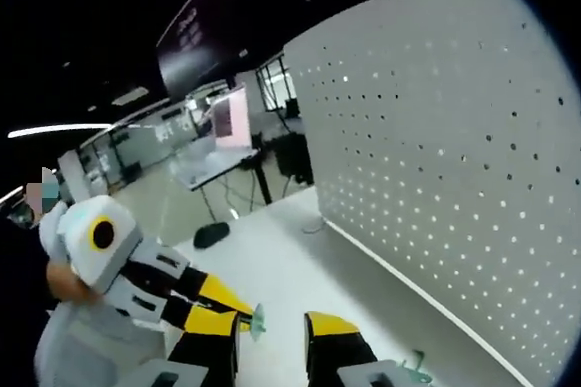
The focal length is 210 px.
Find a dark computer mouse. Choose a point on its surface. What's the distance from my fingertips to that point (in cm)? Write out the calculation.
Where the fingertips would meet: pixel (288, 300), depth: about 12.8 cm
Dark computer mouse: pixel (209, 234), depth: about 49.5 cm
Ahead = object depth - fingertip depth = 49.5 - 12.8 = 36.7 cm
Right of the fingertips: about -16.0 cm
Down from the fingertips: about -0.6 cm
Straight-line distance = sqrt(ahead^2 + right^2 + down^2) = sqrt(36.7^2 + (-16.0)^2 + (-0.6)^2) = 40.0 cm
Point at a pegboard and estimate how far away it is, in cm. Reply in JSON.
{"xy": [446, 144], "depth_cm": 14.0}
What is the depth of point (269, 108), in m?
4.45
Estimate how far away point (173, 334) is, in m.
0.28
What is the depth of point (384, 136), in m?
0.21
